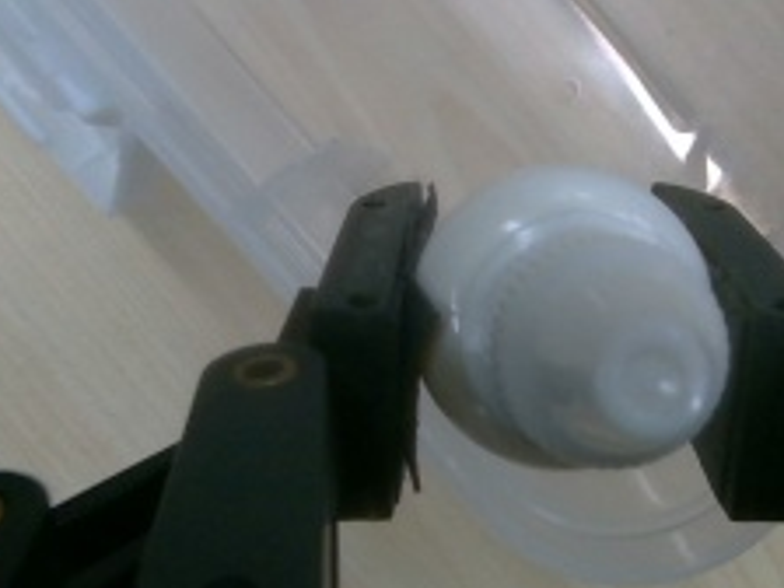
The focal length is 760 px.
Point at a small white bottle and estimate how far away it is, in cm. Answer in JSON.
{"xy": [575, 316], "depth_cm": 7.1}
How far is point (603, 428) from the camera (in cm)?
6.9
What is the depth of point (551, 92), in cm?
22.9
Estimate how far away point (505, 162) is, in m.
0.231
